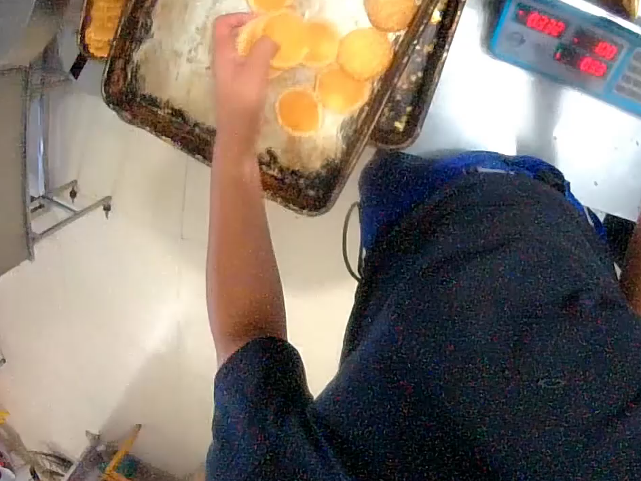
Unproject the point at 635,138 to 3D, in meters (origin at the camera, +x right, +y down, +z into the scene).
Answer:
(0.520, -0.153, 0.537)

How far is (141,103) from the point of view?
0.580 m

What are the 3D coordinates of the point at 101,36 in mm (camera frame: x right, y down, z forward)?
(-373, -313, 563)

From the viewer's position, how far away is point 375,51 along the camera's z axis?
0.484 meters

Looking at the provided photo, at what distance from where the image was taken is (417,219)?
45.1 cm

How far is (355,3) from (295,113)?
166mm

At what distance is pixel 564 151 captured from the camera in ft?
1.865

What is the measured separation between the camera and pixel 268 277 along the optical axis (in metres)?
0.486

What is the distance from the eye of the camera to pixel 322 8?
1.586ft

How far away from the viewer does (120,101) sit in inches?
22.82

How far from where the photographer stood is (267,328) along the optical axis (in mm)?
493

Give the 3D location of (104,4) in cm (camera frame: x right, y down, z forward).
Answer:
(-36.1, -35.5, 52.8)

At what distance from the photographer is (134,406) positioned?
2.534 metres
